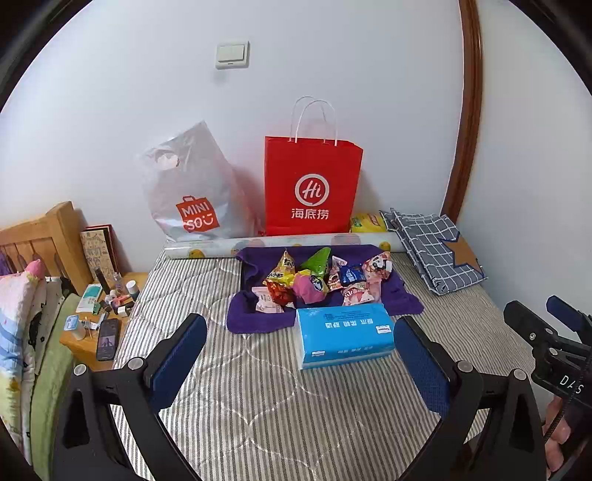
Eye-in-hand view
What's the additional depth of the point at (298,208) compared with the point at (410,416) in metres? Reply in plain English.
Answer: The point at (298,208) is 0.319 m farther back.
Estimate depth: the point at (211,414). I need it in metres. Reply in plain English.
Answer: 0.239 m, roughly.
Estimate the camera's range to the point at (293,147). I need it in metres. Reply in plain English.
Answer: 0.475 m.
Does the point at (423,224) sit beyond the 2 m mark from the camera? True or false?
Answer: False.
